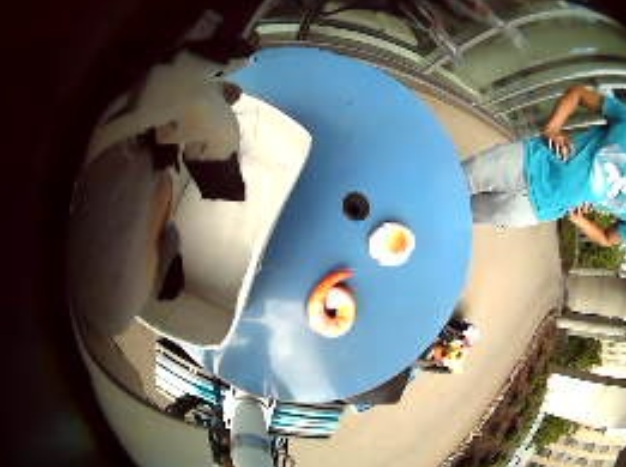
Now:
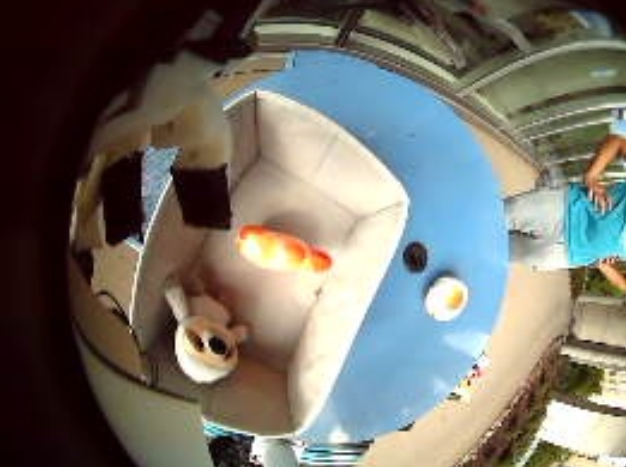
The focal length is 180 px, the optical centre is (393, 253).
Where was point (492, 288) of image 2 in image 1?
[454, 244]
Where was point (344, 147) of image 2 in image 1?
[265, 113]
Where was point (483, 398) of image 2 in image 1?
[480, 374]
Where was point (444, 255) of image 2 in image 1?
[389, 204]
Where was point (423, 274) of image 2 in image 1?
[365, 221]
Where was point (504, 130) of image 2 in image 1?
[478, 105]
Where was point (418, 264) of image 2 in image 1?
[359, 213]
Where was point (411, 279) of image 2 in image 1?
[352, 226]
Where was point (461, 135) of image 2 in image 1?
[406, 100]
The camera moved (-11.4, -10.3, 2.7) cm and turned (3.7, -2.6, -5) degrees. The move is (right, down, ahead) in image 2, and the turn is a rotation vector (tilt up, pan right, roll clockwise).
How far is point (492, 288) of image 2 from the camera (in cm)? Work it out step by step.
In image 1: (454, 244)
Lens distortion: too large to triangulate
Depth ≈ 61.8 cm
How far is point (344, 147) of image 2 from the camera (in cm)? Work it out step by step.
In image 1: (265, 113)
Lens distortion: too large to triangulate
Depth ≈ 17.4 cm
